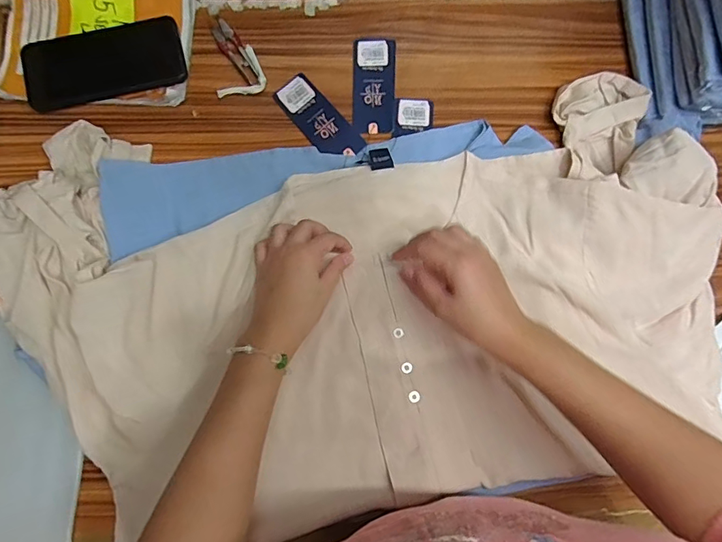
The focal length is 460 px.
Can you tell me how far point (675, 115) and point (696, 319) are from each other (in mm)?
214

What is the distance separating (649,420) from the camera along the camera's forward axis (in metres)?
0.334

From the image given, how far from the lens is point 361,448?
1.476ft

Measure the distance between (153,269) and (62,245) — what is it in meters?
0.088

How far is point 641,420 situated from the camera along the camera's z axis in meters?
0.334

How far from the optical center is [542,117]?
53.1 centimetres

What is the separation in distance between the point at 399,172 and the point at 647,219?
251 millimetres

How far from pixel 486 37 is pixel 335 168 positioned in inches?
9.81

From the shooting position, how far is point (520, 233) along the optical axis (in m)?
0.482

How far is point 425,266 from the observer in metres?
0.403

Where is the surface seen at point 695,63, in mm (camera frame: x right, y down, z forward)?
(340, -211, 468)

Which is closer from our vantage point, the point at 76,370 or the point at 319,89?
the point at 76,370

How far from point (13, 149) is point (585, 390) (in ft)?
2.044

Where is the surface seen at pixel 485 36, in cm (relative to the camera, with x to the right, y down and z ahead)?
(15.0, -28.2, 55.5)

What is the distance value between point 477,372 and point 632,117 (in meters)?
0.332

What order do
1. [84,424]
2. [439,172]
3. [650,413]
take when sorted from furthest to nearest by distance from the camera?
[439,172]
[84,424]
[650,413]

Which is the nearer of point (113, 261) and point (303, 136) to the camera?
point (113, 261)

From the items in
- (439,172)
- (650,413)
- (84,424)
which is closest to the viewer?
(650,413)

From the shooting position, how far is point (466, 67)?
543 millimetres

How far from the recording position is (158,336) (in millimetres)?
451

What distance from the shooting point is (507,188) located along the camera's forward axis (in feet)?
1.623

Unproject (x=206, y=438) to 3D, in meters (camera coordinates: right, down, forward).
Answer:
(-0.114, 0.124, 0.340)

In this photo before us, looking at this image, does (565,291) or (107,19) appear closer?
(565,291)
